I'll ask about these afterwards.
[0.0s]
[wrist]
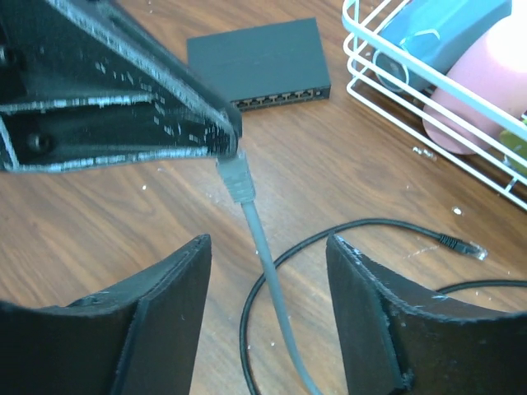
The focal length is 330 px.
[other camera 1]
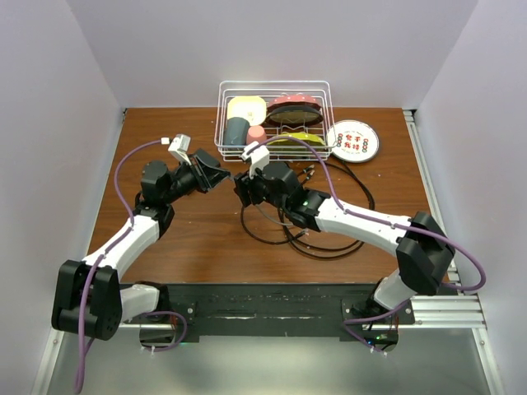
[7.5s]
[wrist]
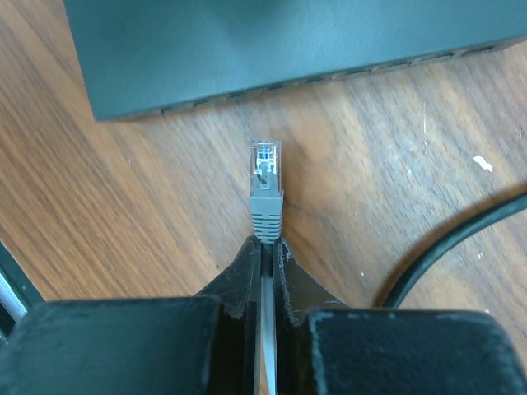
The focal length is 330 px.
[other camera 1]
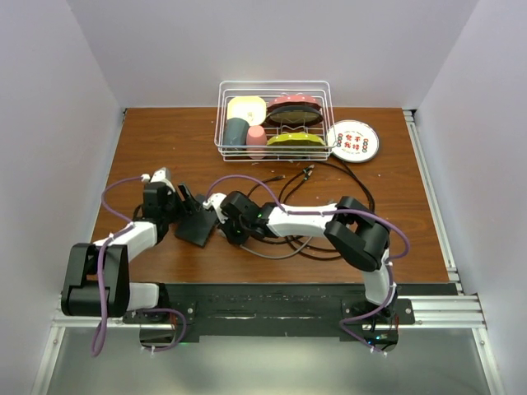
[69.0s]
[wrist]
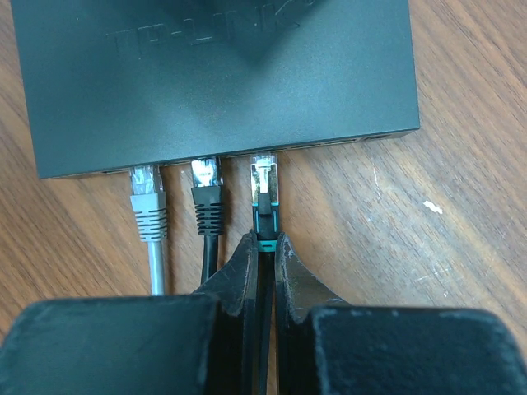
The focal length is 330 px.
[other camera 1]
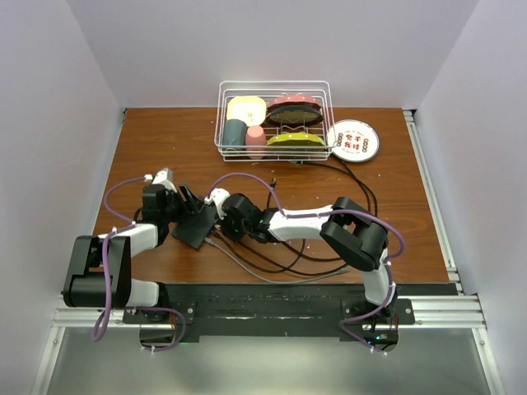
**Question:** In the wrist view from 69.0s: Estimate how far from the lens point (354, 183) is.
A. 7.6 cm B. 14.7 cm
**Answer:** B

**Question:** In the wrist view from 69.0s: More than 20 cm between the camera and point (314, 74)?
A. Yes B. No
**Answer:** B

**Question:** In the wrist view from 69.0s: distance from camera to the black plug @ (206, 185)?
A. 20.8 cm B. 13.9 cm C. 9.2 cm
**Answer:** B

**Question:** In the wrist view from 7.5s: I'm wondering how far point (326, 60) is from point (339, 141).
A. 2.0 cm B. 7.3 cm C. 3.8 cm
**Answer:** C

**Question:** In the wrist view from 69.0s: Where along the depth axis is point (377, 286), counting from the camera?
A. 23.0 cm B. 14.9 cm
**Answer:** B

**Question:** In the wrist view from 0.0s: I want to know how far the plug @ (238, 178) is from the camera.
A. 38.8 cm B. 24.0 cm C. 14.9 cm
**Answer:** C

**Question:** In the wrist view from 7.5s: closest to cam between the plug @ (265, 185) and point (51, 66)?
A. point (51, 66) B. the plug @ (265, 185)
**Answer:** B

